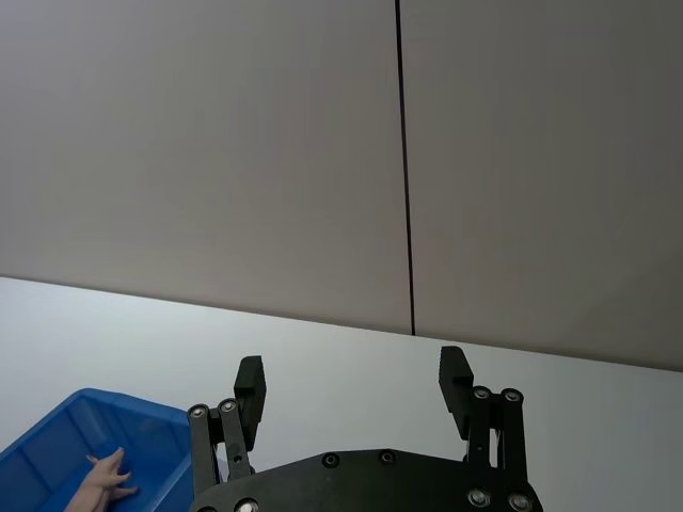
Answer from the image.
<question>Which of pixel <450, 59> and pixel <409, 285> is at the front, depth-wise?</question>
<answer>pixel <450, 59></answer>
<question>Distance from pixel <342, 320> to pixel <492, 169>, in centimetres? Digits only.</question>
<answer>29.2</answer>
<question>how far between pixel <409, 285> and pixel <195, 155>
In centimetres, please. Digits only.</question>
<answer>32.7</answer>
